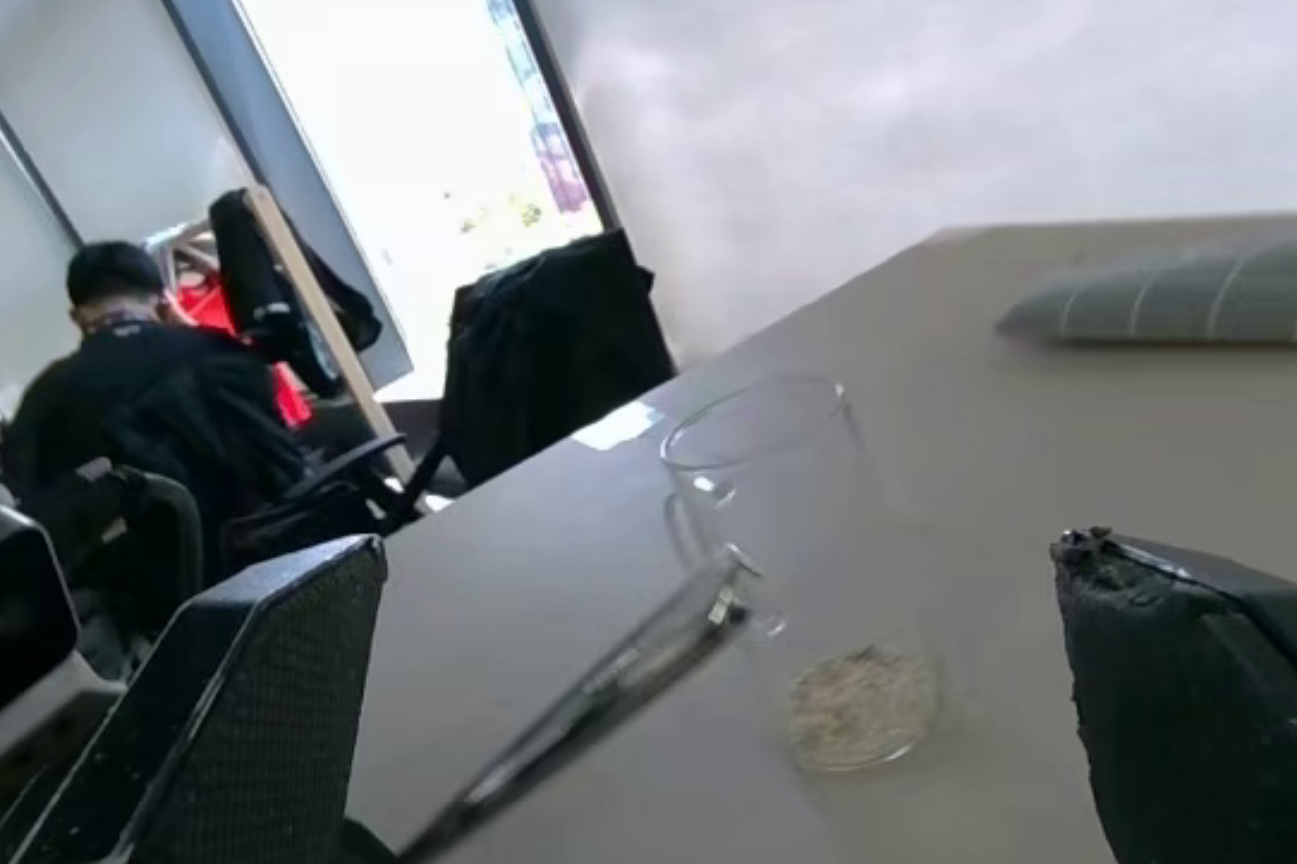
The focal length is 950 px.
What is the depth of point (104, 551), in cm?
21.6
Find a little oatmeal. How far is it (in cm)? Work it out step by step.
Location: (857, 707)
Opposite edges: (790, 731), (938, 684)
Size in pixels = sqrt((938 - 790)^2 + (731 - 684)^2) = 155 px
Physical size ≈ 5.7 cm
Depth = focal length * physical size / size in pixels = 950 * 5.7 / 155 = 34.9 cm
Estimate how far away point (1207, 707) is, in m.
0.071
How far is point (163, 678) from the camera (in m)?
0.068
